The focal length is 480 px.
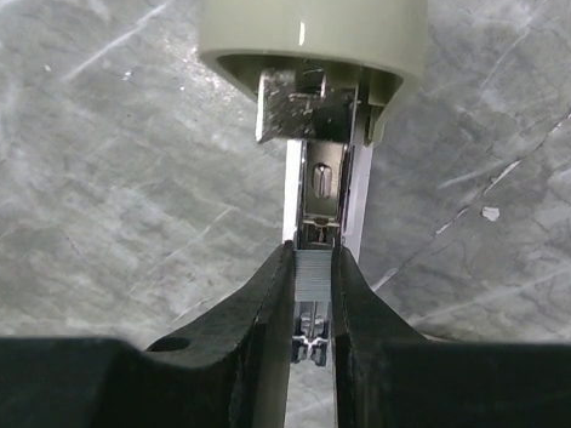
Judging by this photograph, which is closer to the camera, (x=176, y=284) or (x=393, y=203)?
(x=393, y=203)

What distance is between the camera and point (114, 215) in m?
0.199

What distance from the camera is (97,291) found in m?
0.217

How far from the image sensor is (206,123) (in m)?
0.177

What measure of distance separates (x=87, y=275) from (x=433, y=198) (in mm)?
148

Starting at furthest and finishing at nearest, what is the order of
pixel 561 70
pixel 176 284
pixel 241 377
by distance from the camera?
pixel 176 284
pixel 561 70
pixel 241 377

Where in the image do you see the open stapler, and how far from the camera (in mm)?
[313,5], 49 mm

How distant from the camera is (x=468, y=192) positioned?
0.566ft

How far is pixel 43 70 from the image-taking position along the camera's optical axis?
178 millimetres

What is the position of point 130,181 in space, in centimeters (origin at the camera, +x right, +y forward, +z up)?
(-6.0, 19.2, 1.3)

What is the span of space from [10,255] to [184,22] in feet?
0.420

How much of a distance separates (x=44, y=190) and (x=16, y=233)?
0.085ft

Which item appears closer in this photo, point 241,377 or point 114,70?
point 241,377

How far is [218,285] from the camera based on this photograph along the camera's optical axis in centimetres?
20.6

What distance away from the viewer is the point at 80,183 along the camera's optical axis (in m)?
0.195

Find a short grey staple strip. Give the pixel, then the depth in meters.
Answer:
(312, 286), 0.147 meters

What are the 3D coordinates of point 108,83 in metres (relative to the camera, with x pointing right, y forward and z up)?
(-0.063, 0.176, 0.047)

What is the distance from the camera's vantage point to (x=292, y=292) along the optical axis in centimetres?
12.9
